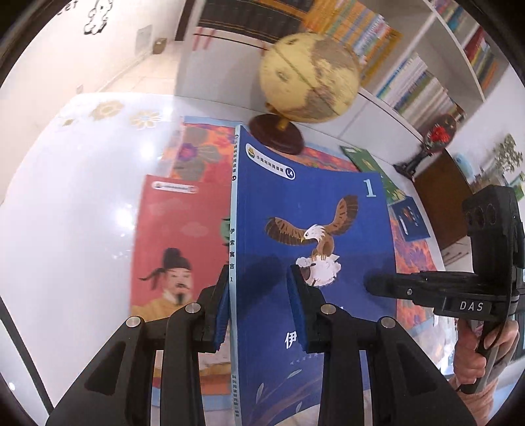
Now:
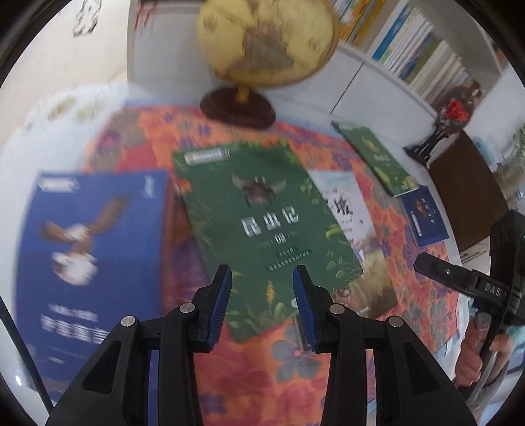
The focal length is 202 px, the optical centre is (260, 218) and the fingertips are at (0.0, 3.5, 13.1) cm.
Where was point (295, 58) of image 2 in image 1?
[337, 111]
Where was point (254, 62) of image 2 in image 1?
[310, 112]
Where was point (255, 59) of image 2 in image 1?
[311, 110]
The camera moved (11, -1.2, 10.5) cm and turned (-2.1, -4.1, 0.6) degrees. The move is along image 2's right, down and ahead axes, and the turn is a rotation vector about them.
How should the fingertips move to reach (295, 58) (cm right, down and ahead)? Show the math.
Match in image 1: (337, 111)
Lens distortion: too large to triangulate
Depth by eye ≈ 17.8 cm
Right of the camera ≈ 4.1 cm
Down from the camera ≈ -18.7 cm
From the fingertips = (right, down, depth) − fingertips = (4.1, -18.7, 17.8) − (0.0, 3.5, 13.1) = (4.1, -22.2, 4.7) cm
Between the fingers? no
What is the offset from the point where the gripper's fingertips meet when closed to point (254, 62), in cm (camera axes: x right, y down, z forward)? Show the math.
Match in image 1: (310, 112)
Lens distortion: too large to triangulate
Depth by eye ≈ 18.3 cm
Right of the camera ≈ -0.7 cm
Down from the camera ≈ -18.1 cm
From the fingertips = (right, down, depth) − fingertips = (-0.7, -18.1, 18.3) − (0.0, 3.5, 13.1) = (-0.7, -21.6, 5.2) cm
Between the fingers? no
